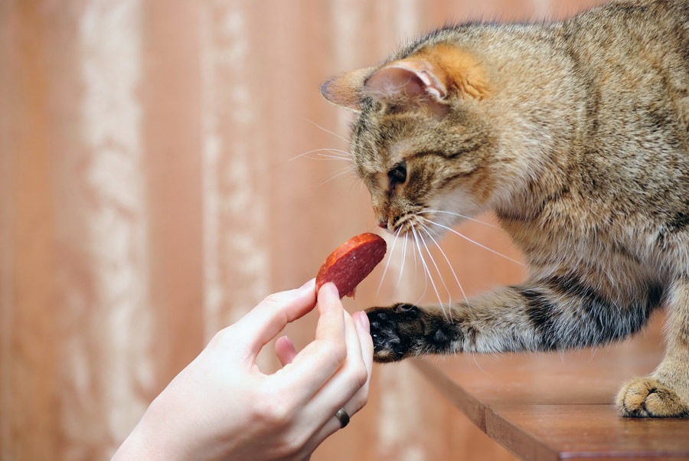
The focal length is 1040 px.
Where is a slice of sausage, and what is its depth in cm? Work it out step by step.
Location: (352, 263)
Edge pixels: (316, 292), (382, 237)
Span in the image = sqrt((382 - 316)^2 + (292 - 237)^2) = 86 px
True span: about 4.0 cm
Depth = focal length * true span / span in the image = 1040 * 4.0 / 86 = 48.4 cm
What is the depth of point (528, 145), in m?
0.509
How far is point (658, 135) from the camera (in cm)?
48.0
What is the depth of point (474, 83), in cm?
51.4
